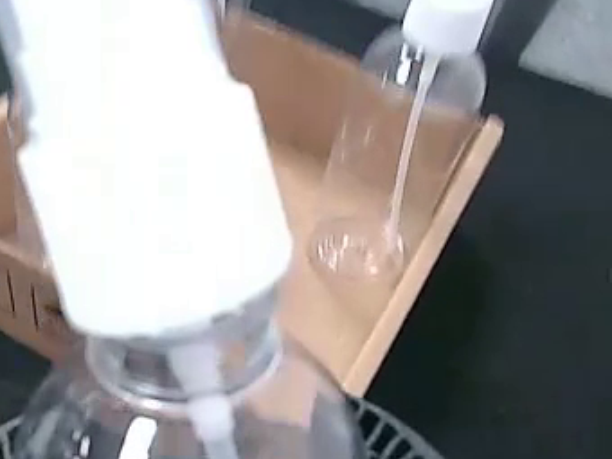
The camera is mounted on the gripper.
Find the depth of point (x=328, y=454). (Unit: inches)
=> 3.9 inches
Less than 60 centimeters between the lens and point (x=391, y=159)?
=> Yep
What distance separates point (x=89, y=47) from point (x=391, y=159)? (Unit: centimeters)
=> 20.4 centimeters
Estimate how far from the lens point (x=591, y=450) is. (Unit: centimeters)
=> 27.7 centimeters
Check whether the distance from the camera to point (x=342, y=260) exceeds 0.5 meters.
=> Nope
